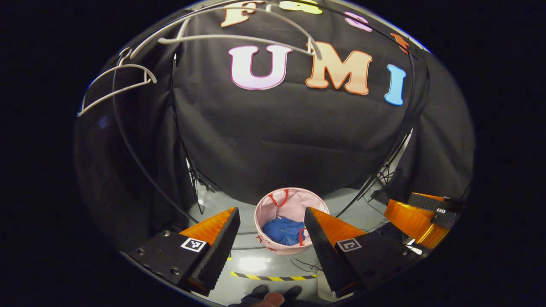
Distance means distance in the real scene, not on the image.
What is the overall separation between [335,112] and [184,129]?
0.840 m

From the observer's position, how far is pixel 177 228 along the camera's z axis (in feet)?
2.519

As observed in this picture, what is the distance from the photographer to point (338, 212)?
1065mm

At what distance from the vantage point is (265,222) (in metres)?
0.791

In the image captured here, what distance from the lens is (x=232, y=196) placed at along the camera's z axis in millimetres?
1134

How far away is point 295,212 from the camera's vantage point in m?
0.832

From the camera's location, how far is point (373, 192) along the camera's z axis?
1.126 m

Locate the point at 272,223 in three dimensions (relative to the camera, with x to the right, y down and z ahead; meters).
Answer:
(-0.006, 0.505, 0.806)

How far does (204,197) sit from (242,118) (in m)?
1.020

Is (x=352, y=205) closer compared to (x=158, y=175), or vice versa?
(x=158, y=175)

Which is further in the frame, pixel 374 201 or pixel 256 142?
pixel 374 201

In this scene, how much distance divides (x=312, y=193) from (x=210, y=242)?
70.4 centimetres

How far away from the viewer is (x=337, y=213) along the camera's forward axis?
1.054m

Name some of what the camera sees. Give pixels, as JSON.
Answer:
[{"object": "shiny grey floor", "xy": [264, 267]}]

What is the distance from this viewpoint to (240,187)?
3.224 ft

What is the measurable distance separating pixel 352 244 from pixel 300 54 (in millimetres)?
702

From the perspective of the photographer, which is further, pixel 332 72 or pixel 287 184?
pixel 287 184

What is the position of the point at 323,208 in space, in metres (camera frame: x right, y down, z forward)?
(0.263, 0.314, 0.637)
